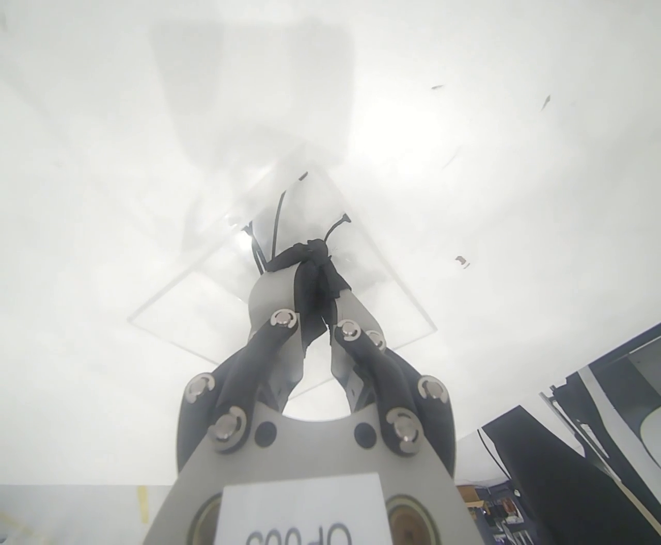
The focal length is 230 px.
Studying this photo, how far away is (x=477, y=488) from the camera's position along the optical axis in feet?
11.38

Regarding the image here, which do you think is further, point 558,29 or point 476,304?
point 476,304

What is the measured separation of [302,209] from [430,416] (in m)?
0.10

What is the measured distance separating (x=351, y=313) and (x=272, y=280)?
0.134ft

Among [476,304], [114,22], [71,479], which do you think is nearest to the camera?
[114,22]

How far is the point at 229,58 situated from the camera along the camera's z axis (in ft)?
0.27

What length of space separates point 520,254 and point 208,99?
0.18 meters

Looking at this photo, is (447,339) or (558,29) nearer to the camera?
(558,29)

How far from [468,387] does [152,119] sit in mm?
316

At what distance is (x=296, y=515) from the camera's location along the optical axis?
46 millimetres

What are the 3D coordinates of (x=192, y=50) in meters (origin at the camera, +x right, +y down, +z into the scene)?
(-0.045, -0.078, 0.082)

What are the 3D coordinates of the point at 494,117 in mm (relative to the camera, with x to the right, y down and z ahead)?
(75, -65, 97)

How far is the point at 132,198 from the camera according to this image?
11.0 cm

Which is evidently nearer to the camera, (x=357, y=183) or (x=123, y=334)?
(x=357, y=183)

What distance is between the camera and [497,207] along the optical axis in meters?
0.12

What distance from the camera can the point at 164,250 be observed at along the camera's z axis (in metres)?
0.13

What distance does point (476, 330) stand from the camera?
17.9cm

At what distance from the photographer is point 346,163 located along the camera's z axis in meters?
0.10

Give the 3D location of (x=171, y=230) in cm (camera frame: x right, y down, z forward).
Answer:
(-7.6, -2.1, 12.0)

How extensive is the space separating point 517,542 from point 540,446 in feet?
15.18

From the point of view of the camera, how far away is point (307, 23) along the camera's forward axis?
7.9 cm

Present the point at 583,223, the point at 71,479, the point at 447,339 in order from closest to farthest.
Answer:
1. the point at 583,223
2. the point at 447,339
3. the point at 71,479

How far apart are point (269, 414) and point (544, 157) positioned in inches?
6.19
